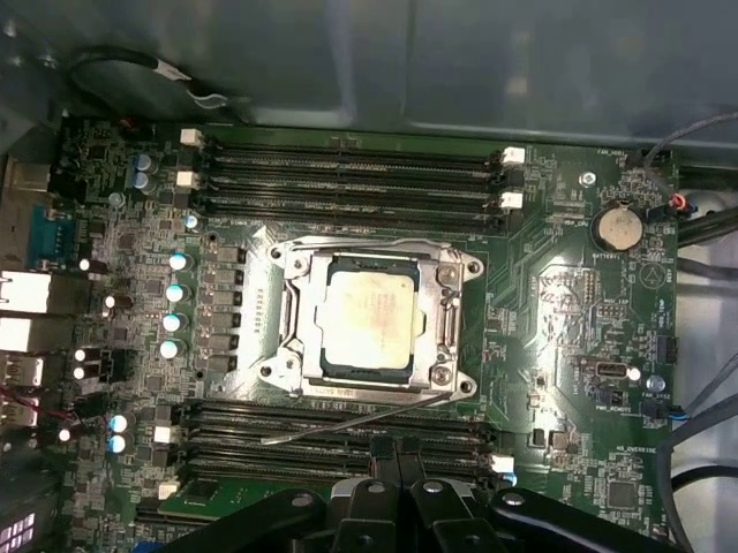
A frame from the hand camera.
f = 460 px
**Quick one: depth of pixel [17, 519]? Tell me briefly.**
It's 0.193 meters away.

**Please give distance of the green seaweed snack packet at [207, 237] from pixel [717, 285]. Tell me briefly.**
I can't answer that: there isn't a green seaweed snack packet in the photo.

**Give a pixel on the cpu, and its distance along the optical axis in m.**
[368, 317], 0.209 meters

